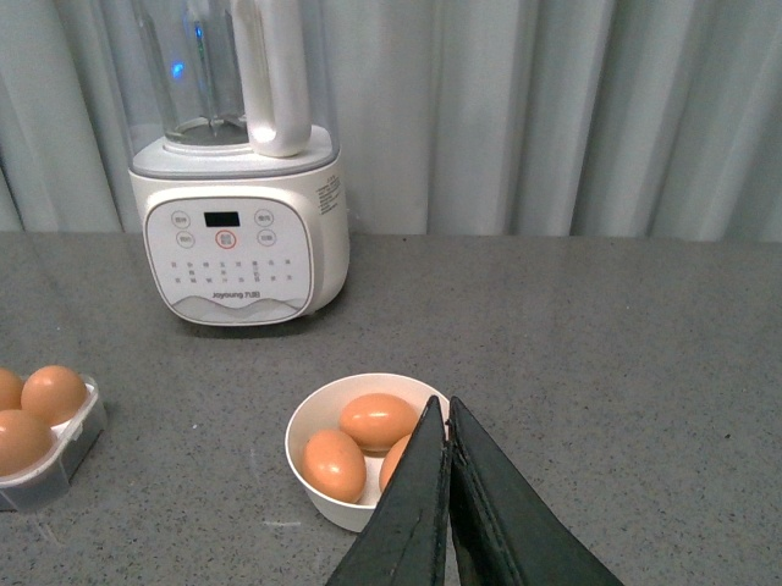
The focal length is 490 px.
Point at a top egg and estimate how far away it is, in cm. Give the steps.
Location: (53, 391)
Edges: (29, 378), (77, 408)
Size in pixels = sqrt((77 - 29)^2 + (408 - 378)^2) = 57 px
Real size ≈ 4.1 cm
Depth = focal length * real size / size in pixels = 490 * 4.1 / 57 = 35.2 cm
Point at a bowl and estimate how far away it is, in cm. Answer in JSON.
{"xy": [319, 412], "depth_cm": 35.5}
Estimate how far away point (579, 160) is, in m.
0.679
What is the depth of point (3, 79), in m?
0.619
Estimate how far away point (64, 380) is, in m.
0.364
